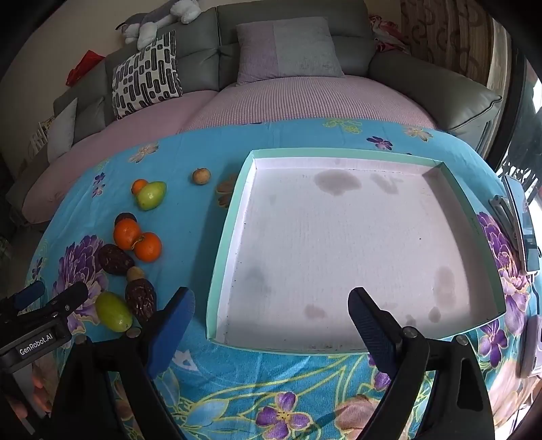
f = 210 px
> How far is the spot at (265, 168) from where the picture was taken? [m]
0.27 m.
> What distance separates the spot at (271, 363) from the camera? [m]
0.14 m.
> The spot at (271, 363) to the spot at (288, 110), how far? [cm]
48 cm.
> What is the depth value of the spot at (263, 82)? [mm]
587 mm.
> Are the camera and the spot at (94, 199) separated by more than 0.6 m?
No.
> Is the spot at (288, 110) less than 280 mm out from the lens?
No.
